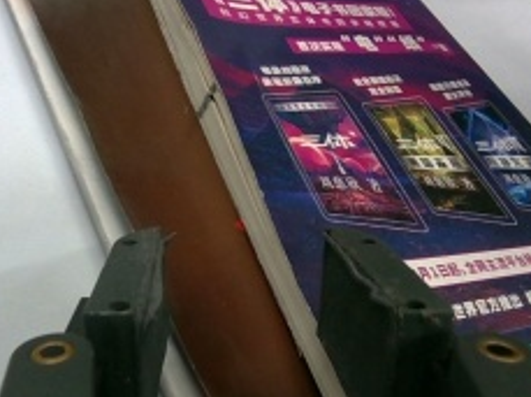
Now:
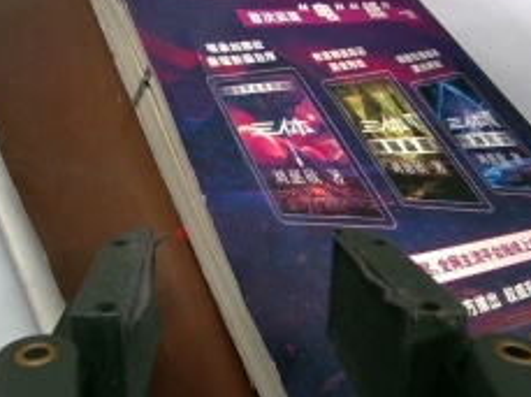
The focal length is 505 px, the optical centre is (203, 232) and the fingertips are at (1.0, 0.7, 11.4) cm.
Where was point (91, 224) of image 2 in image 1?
[167, 210]
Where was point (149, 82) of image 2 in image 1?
[214, 96]
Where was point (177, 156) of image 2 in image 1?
[238, 159]
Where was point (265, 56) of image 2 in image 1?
[312, 80]
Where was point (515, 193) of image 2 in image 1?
out of view
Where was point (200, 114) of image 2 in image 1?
[258, 125]
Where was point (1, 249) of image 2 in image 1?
[90, 227]
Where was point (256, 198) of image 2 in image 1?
[305, 198]
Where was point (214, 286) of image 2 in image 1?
[268, 269]
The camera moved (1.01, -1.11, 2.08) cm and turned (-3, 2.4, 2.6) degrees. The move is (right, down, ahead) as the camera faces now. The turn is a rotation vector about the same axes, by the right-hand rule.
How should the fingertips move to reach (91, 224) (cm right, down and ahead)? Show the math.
Match in image 1: (167, 210)
Lens distortion: small
Without the rotation = (167, 210) rotated by (3, -2.4, -2.6) degrees = (144, 185)
Disparity in x = 144 − 91 = 53 px
Pixels from centre = 144 − 203 = -59 px
Depth = (focal length × move right − pixels from centre × move ahead) ÷ disparity = (505 × 1.01 − (-59) × 2.08) ÷ 53 = (510.05 − (-122.72)) ÷ 53 = 632.77 ÷ 53 = 11.9 cm
Right of the camera = (x − centre x) × depth ÷ focal length = (91 − 203) × 11.9 ÷ 505 = -2.6 cm
Down from the camera = (y − centre y) × depth ÷ focal length = (224 − 232) × 11.9 ÷ 505 = -0.2 cm
Offset = (right, down, depth) − fingertips = (-2.6, -0.2, 11.9) − (1.0, 0.7, 11.4) = (-3.6, -0.9, 0.5) cm
Would the fingertips close on that exact spot? maybe
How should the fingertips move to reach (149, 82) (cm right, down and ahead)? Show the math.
Match in image 1: (214, 96)
Lens distortion: small
Without the rotation = (214, 96) rotated by (3, -2.4, -2.6) degrees = (186, 67)
Disparity in x = 186 − 149 = 37 px
Pixels from centre = 186 − 203 = -17 px
Depth = (focal length × move right − pixels from centre × move ahead) ÷ disparity = (505 × 1.01 − (-17) × 2.08) ÷ 37 = (510.05 − (-35.36)) ÷ 37 = 545.41 ÷ 37 = 14.7 cm
Right of the camera = (x − centre x) × depth ÷ focal length = (149 − 203) × 14.7 ÷ 505 = -1.6 cm
Down from the camera = (y − centre y) × depth ÷ focal length = (82 − 232) × 14.7 ÷ 505 = -4.4 cm
Offset = (right, down, depth) − fingertips = (-1.6, -4.4, 14.7) − (1.0, 0.7, 11.4) = (-2.6, -5.1, 3.3) cm
Would the fingertips close on that exact spot? no
